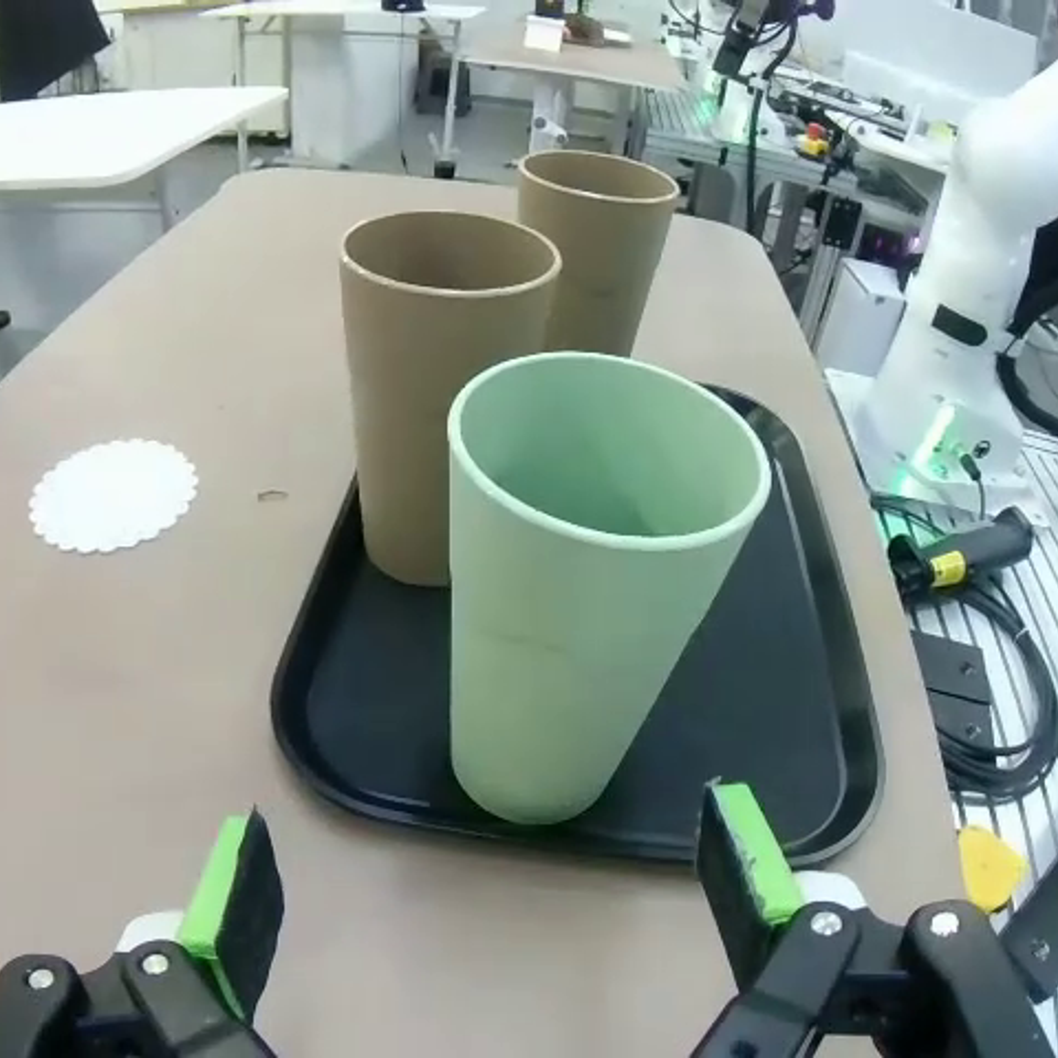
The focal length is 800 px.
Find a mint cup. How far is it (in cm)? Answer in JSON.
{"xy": [598, 583], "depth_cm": 18.6}
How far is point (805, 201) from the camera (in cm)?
237.1
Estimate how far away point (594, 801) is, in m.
0.293
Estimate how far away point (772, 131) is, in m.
1.869
